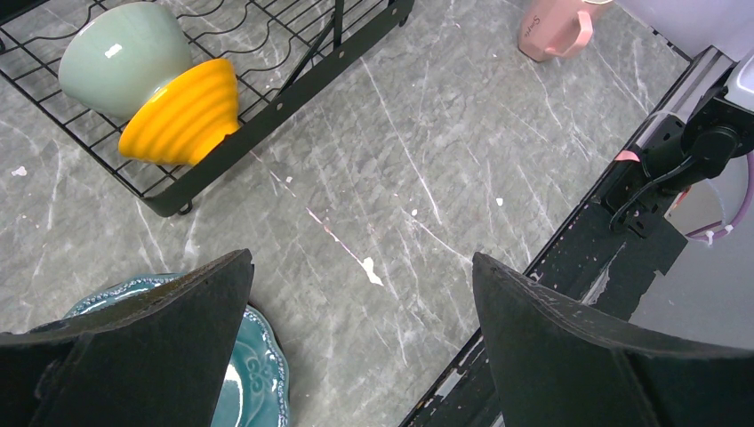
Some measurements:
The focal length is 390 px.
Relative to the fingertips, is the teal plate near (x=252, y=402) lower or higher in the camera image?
Lower.

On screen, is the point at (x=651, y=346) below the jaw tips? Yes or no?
Yes.

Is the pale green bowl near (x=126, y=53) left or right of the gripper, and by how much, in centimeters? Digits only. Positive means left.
20.0

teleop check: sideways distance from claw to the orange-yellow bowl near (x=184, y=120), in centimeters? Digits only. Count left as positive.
15.4

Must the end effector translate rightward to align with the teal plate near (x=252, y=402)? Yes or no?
No.

